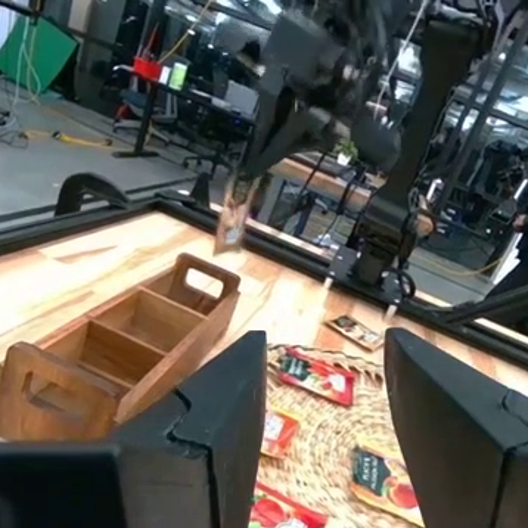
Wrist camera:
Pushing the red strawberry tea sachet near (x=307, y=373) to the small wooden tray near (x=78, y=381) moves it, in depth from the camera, closer
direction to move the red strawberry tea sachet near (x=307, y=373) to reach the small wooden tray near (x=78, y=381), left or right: left
